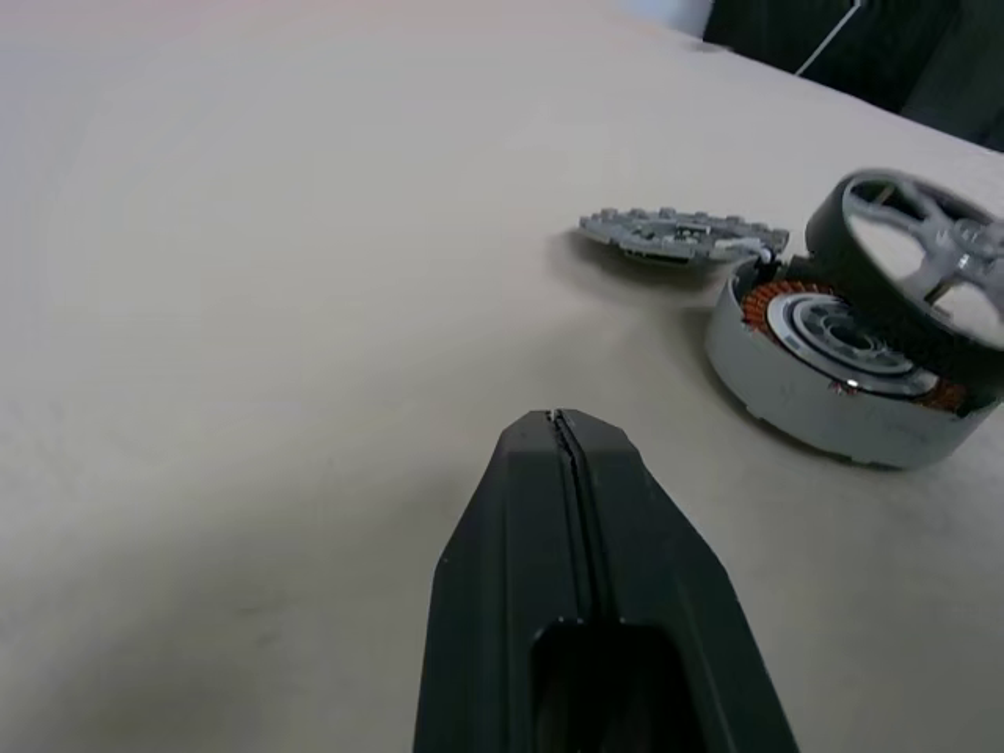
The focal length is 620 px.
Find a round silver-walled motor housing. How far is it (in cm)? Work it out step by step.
Pixel: (894, 432)
Edge pixels: (714, 316), (950, 453)
Span in pixels = √((950 − 714)² + (453 − 316)²) = 273 px
True span ≈ 7.9 cm
Depth = focal length × true span ÷ span in pixels = 620 × 7.9 ÷ 273 = 17.9 cm
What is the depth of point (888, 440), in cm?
17.7
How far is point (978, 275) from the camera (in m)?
0.176
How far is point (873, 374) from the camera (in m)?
0.181
